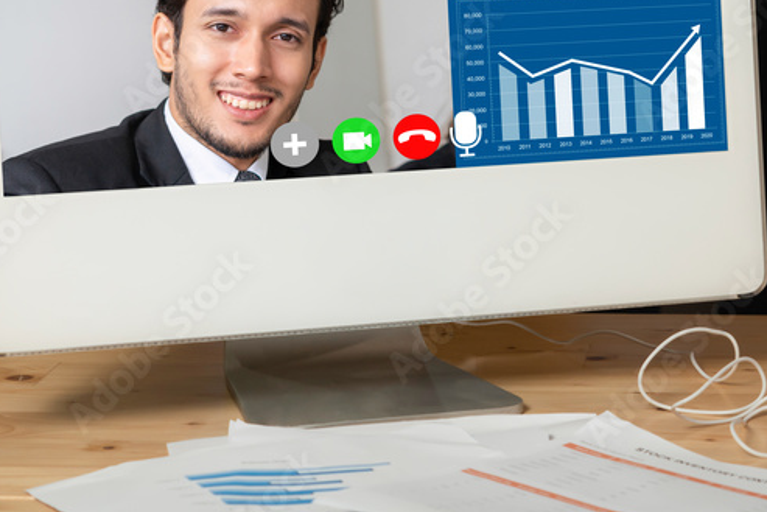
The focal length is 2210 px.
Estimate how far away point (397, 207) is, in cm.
137.4
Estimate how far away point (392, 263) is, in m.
1.38
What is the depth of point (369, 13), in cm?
136.3
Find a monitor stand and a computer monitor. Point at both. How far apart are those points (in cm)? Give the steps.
Monitor stand: pixel (353, 378), depth ≈ 143.9 cm
Computer monitor: pixel (442, 31), depth ≈ 137.4 cm
Difference across the image ≈ 23.3 cm
Depth difference = 143.9 - 137.4 = 6.5 cm
Total distance = √(difference across the image² + depth difference²) = √(23.3² + 6.5²) = 24.2 cm
